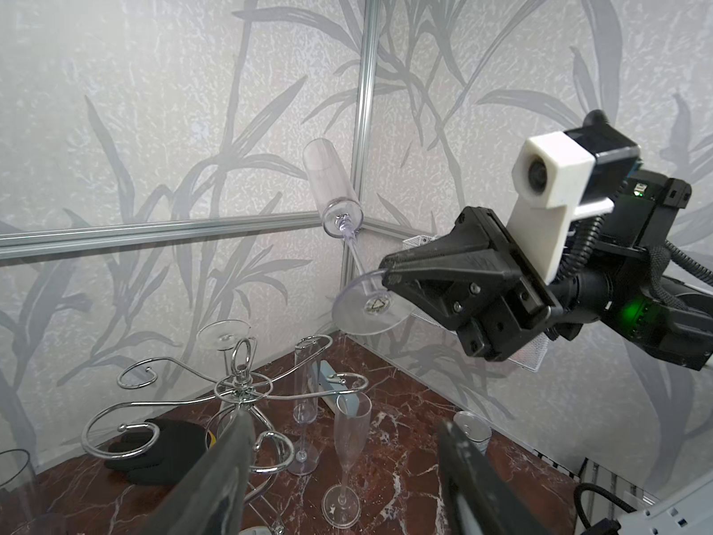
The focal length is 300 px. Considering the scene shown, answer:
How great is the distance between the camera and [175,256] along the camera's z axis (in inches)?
24.66

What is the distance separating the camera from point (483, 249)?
0.218 metres

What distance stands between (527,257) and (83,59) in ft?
2.165

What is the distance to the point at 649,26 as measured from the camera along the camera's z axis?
0.518 meters

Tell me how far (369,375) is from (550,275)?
714 mm

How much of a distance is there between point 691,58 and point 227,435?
30.85 inches

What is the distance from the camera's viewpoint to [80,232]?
473mm

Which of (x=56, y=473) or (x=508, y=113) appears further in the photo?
(x=508, y=113)

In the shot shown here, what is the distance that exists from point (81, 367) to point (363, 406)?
544mm

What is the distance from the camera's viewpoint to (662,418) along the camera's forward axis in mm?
593

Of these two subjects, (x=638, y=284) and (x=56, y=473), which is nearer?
(x=638, y=284)

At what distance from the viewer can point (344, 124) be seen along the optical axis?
0.882m

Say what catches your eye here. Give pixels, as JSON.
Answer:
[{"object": "wine glass", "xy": [341, 215]}]

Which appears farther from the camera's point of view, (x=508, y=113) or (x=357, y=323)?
(x=508, y=113)

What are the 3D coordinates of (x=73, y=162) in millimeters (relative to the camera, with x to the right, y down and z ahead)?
(-463, -161, 468)

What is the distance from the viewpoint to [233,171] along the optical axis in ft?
2.203

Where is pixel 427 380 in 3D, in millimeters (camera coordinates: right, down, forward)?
(215, 323, 928)

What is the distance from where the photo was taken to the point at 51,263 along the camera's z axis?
478 millimetres
